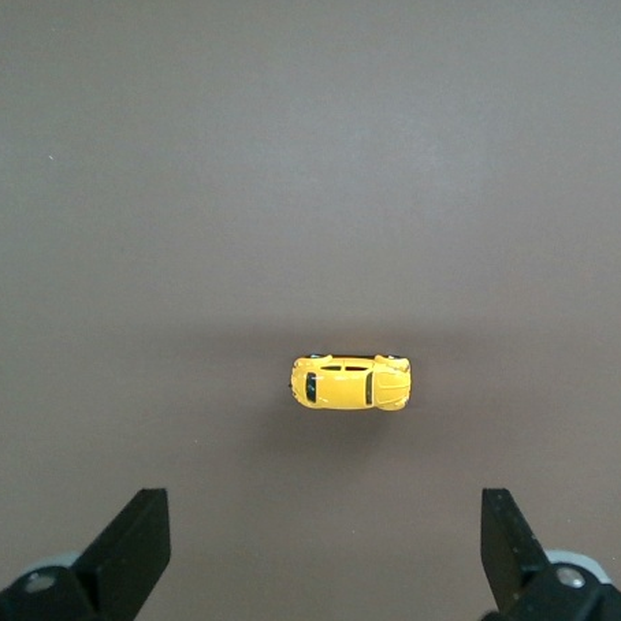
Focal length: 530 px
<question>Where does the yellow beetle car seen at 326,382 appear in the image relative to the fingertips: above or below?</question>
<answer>above</answer>
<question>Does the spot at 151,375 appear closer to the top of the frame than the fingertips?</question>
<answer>yep</answer>
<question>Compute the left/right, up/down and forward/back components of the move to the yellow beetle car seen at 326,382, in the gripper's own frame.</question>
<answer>left: 1.9 cm, down: 3.3 cm, forward: 28.3 cm</answer>
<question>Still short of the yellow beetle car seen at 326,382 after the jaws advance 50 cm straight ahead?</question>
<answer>nope</answer>
